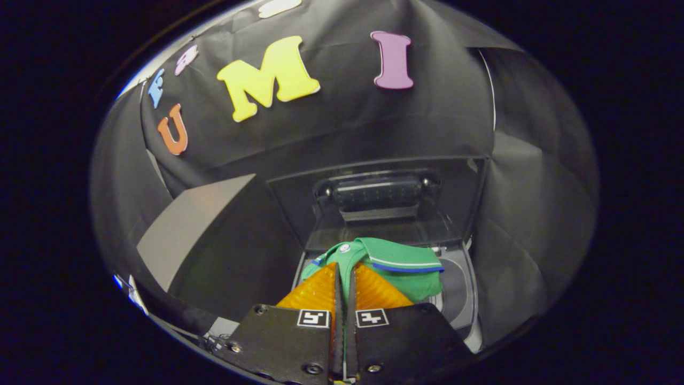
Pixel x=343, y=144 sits 61.5cm from the camera.
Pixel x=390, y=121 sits 54.9cm from the camera.
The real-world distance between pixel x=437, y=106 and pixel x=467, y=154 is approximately 23.1cm.
